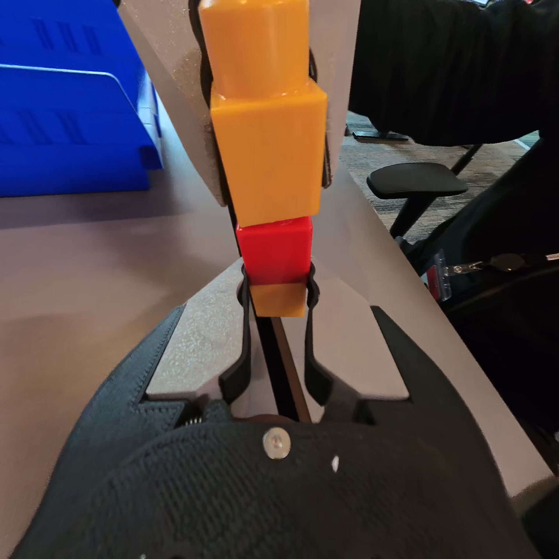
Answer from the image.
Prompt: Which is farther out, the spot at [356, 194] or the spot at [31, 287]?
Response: The spot at [356, 194] is more distant.

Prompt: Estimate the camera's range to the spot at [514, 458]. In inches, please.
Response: Around 6.6 inches.

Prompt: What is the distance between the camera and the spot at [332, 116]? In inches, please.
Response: Roughly 3.2 inches.

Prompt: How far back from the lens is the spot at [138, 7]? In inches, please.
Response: About 2.8 inches from the camera.

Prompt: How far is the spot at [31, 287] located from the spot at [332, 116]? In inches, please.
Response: The distance is about 9.1 inches.

